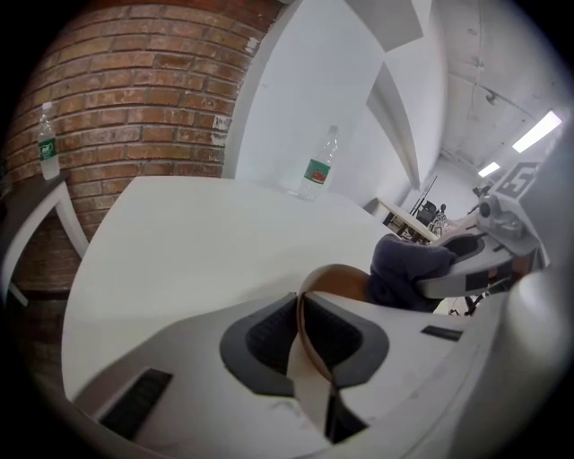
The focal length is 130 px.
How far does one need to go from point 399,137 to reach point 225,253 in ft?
5.534

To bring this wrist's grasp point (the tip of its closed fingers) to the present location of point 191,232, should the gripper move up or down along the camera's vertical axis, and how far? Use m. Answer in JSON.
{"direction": "up", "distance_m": 0.044}

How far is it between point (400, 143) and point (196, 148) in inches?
67.86

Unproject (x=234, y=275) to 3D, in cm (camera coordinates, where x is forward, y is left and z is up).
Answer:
(13.9, 6.6, -5.6)

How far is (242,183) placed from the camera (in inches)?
13.65

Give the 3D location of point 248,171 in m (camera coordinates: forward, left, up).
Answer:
(0.360, 0.126, 0.155)

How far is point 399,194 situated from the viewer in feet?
6.674

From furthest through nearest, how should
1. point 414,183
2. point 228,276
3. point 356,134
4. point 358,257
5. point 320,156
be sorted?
point 414,183 → point 356,134 → point 320,156 → point 358,257 → point 228,276

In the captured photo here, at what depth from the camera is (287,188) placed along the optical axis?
0.436m

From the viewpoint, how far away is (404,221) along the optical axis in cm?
107.7

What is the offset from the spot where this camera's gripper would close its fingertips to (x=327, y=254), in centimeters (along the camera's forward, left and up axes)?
(12.3, -5.4, 0.3)

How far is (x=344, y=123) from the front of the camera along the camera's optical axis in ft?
1.344

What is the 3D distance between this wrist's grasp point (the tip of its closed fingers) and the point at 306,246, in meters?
0.122

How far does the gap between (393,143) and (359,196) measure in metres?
0.639

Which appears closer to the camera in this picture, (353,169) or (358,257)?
(358,257)

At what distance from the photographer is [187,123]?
30.3 centimetres

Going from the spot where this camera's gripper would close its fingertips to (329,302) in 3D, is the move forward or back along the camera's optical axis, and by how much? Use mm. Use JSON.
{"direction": "back", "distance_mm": 21}

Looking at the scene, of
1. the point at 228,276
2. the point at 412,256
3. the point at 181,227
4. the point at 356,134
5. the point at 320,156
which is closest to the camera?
the point at 412,256

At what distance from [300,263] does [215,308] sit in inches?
4.91

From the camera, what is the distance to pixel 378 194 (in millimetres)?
1513

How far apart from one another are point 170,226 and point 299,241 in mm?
200

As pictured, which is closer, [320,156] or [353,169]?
[320,156]

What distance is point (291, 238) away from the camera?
23.4 cm

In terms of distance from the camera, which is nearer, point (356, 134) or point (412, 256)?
point (412, 256)

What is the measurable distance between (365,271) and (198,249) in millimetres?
272

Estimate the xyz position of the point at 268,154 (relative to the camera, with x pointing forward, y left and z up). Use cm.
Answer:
(35.8, 7.0, 20.5)

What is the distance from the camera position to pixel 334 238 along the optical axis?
11.29 inches
